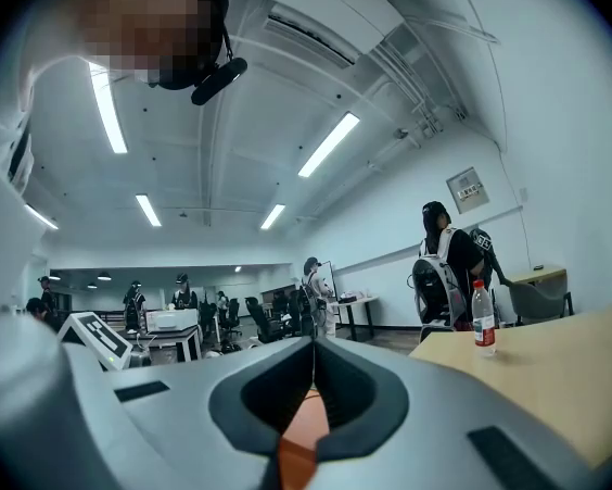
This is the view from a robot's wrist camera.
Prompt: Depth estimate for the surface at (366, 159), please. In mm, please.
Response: 2702 mm, roughly.

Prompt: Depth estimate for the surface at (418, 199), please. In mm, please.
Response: 2300 mm, roughly.

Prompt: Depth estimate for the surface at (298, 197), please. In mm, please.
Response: 3960 mm, roughly.

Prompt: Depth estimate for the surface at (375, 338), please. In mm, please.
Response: 2483 mm, roughly.

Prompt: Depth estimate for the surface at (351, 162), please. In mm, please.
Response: 2965 mm, roughly.

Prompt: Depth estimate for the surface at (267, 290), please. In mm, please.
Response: 5258 mm, roughly.

